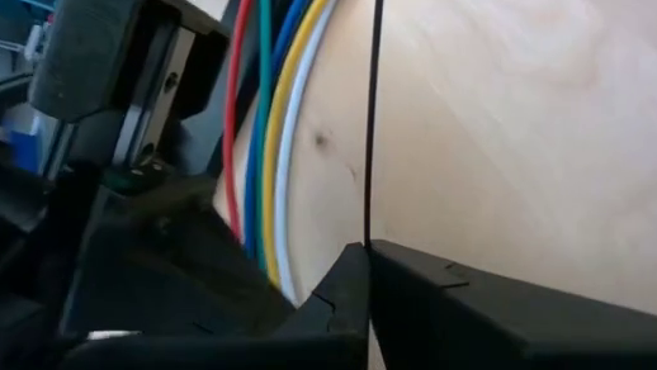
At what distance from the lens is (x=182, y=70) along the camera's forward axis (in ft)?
0.43

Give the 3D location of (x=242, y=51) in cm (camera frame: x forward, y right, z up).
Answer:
(22.0, -4.6, 7.1)

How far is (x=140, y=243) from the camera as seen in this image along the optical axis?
0.10 meters

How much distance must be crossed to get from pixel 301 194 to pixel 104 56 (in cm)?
9.4

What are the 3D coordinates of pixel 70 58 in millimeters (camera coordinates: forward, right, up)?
(100, -63, 31)

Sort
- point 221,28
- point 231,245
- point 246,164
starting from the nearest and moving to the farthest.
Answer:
point 231,245 → point 221,28 → point 246,164

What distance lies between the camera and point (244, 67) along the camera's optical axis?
215 mm

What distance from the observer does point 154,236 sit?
10.8 cm

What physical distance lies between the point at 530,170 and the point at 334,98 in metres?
0.08

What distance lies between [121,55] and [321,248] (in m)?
0.10

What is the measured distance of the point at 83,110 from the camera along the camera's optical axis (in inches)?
4.05

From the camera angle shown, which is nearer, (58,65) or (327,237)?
(58,65)

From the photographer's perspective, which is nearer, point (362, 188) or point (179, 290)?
point (179, 290)

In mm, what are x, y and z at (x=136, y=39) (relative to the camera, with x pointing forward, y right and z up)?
(113, -53, 40)

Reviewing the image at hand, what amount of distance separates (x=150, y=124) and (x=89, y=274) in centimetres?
4.4

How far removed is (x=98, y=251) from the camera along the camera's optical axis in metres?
0.10

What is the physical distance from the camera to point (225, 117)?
220mm

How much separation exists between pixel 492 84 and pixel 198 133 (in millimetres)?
173

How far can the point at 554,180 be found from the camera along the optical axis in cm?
10.4

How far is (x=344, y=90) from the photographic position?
163 mm

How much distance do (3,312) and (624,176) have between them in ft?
0.52

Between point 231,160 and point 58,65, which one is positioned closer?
point 58,65

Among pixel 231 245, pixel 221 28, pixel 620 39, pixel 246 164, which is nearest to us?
pixel 620 39
